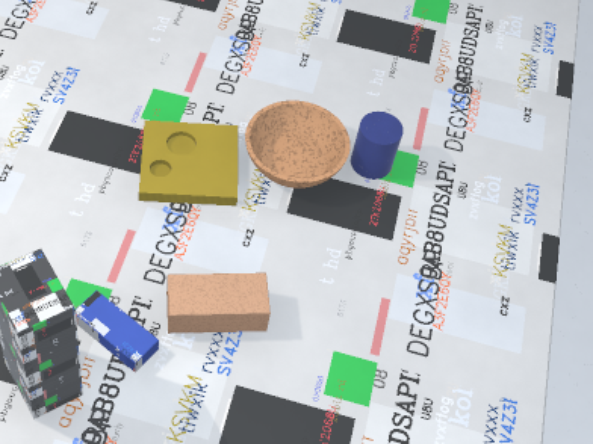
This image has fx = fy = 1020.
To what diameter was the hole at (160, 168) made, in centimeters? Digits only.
2.2

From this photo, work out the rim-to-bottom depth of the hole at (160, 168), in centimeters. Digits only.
0.7

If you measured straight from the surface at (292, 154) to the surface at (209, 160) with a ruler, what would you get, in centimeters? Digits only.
8.8

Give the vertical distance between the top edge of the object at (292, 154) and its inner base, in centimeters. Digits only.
2.9

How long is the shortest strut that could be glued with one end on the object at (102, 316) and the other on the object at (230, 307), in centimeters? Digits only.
1.8

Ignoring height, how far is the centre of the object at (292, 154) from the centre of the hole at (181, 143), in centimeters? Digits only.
11.6

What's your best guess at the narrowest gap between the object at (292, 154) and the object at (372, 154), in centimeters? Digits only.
0.7

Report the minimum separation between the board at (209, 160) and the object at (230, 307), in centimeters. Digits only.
9.9

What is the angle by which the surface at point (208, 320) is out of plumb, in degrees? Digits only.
2

